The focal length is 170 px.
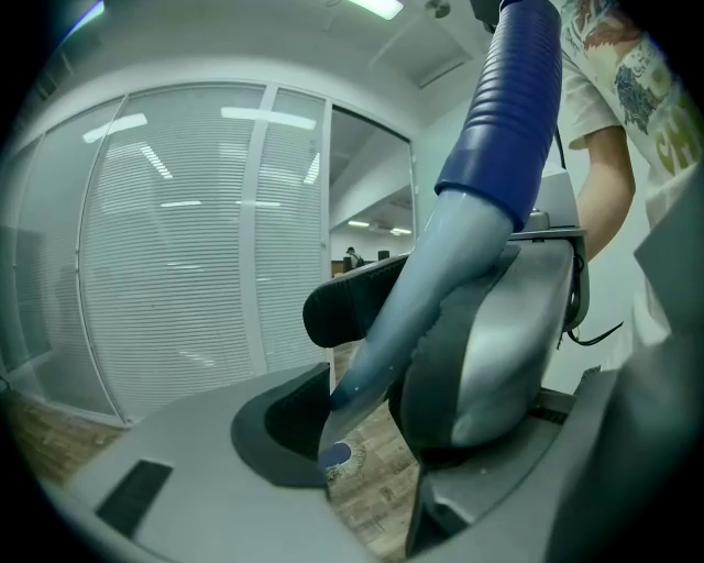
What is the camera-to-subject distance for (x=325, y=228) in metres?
1.02

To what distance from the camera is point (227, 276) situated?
2.506ft

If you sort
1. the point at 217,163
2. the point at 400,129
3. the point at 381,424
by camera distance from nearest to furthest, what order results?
the point at 217,163 < the point at 381,424 < the point at 400,129

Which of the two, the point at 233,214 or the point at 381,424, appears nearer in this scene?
the point at 233,214

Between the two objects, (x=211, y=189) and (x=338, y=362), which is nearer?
(x=211, y=189)

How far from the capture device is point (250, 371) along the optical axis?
0.83 meters

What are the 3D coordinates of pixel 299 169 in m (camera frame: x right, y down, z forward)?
(-0.347, -0.702, 0.908)

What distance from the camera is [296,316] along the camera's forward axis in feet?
3.17

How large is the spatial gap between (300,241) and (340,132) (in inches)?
112.71

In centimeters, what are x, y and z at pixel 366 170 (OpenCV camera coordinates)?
(22.6, -209.4, 282.6)

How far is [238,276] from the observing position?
0.79 metres

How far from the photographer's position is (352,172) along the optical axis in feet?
10.74

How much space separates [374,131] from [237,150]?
109.12 inches

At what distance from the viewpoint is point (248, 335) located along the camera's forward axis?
82.6 centimetres

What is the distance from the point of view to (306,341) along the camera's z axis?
39.52 inches

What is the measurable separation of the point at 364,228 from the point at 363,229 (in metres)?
0.06

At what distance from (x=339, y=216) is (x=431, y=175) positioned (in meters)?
3.06
